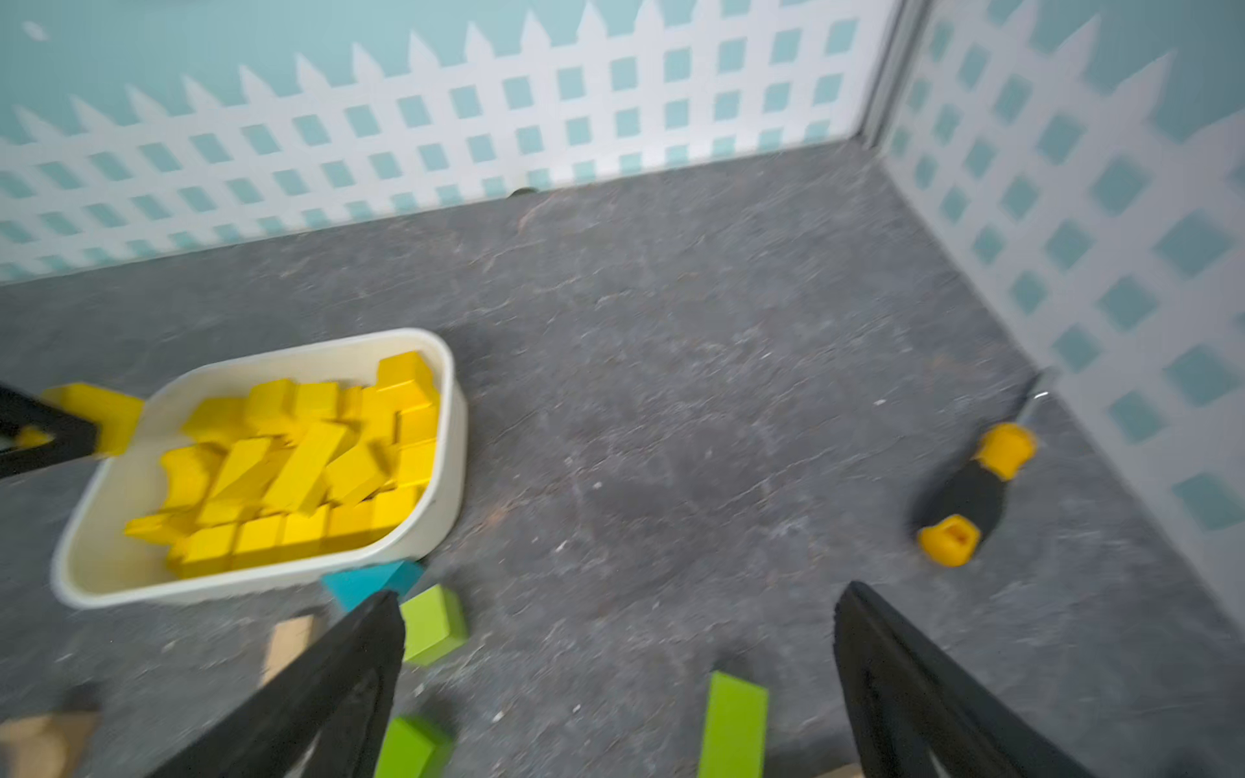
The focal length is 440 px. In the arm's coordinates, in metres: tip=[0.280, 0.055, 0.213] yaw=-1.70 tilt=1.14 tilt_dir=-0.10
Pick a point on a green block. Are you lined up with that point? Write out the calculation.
Green block: at (733, 749)
Spot straight below the gripper: (635, 705)
Error right in the picture ≈ 0.048 m
Error up in the picture ≈ -0.019 m
Picture right, in the arm's axes = (cos(yaw), sin(yaw)) = (cos(-1.70), sin(-1.70)) = (-0.129, -0.992)
Picture up, in the arm's axes = (-sin(yaw), cos(yaw)) = (0.992, -0.129)
Move = error right × picture right + error up × picture up = 0.048 × (-0.129, -0.992) + (-0.019) × (0.992, -0.129) = (-0.025, -0.045) m
Goal = tip + move = (0.280, 0.055) + (-0.025, -0.045) = (0.255, 0.010) m
Distance to move = √((-0.025)² + (-0.045)²) = 0.051 m
Lined up (within 0.02 m)? 0.051 ≥ 0.02, so no
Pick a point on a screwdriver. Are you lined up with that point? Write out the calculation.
Screwdriver: at (957, 520)
Spot straight below the gripper: (635, 705)
Error right in the picture ≈ 0.202 m
Error up in the picture ≈ 0.085 m
Picture right, in the arm's axes = (cos(yaw), sin(yaw)) = (cos(-1.70), sin(-1.70)) = (-0.129, -0.992)
Picture up, in the arm's axes = (-sin(yaw), cos(yaw)) = (0.992, -0.129)
Move = error right × picture right + error up × picture up = 0.202 × (-0.129, -0.992) + 0.085 × (0.992, -0.129) = (0.058, -0.211) m
Goal = tip + move = (0.280, 0.055) + (0.058, -0.211) = (0.338, -0.156) m
Distance to move = √(0.058² + (-0.211)²) = 0.219 m
Lined up (within 0.02 m)? 0.219 ≥ 0.02, so no
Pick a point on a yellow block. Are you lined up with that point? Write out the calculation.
Yellow block: at (404, 377)
Spot straight below the gripper: (635, 705)
Error right in the picture ≈ -0.171 m
Error up in the picture ≈ 0.189 m
Picture right, in the arm's axes = (cos(yaw), sin(yaw)) = (cos(-1.70), sin(-1.70)) = (-0.129, -0.992)
Picture up, in the arm's axes = (-sin(yaw), cos(yaw)) = (0.992, -0.129)
Move = error right × picture right + error up × picture up = -0.171 × (-0.129, -0.992) + 0.189 × (0.992, -0.129) = (0.210, 0.145) m
Goal = tip + move = (0.280, 0.055) + (0.210, 0.145) = (0.490, 0.200) m
Distance to move = √(0.210² + 0.145²) = 0.255 m
Lined up (within 0.02 m)? 0.255 ≥ 0.02, so no
